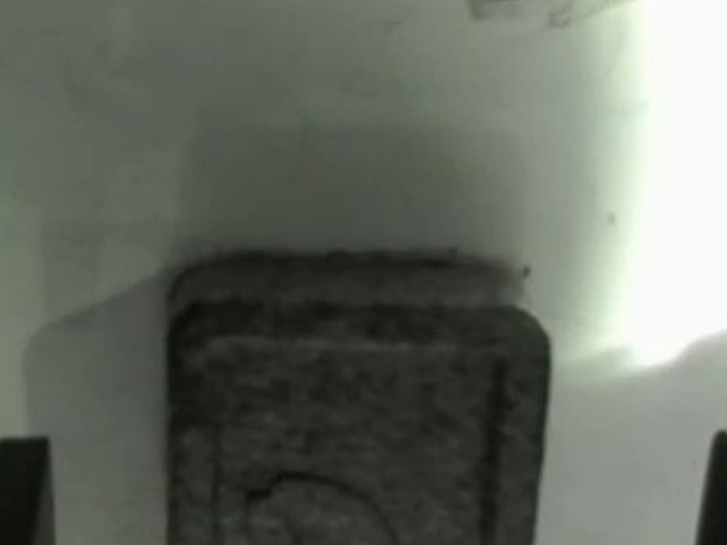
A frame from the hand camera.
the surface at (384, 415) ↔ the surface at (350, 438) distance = 6 mm
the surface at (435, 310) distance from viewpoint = 162 mm
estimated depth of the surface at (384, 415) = 160 mm
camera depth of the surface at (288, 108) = 178 mm
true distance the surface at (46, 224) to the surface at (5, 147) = 13 mm
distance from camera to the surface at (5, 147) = 177 mm
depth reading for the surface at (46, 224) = 179 mm
